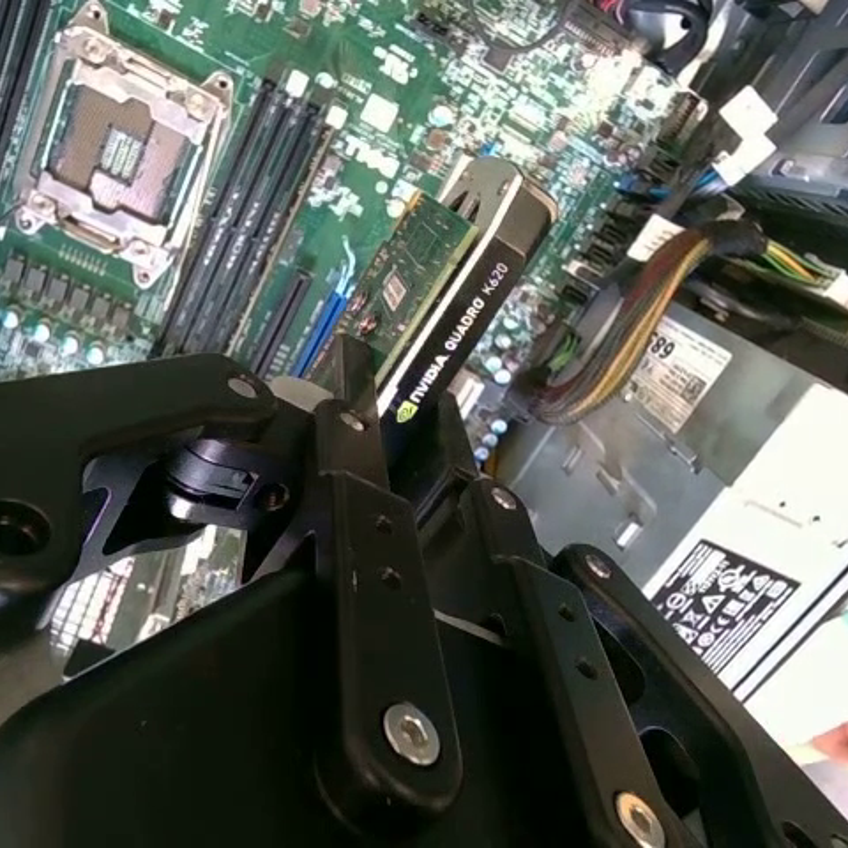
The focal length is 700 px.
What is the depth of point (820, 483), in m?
0.242
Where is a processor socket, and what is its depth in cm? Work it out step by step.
Location: (126, 133)
Edge pixels: (33, 116), (211, 176)
Apparent size = √((211 - 33)² + (176 - 116)²) = 188 px
Real size ≈ 7.9 cm
Distance = focal length × real size / apparent size = 700 × 7.9 / 188 = 29.4 cm
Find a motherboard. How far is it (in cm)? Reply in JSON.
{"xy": [122, 181], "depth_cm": 31.1}
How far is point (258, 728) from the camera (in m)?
0.065
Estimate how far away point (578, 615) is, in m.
0.094
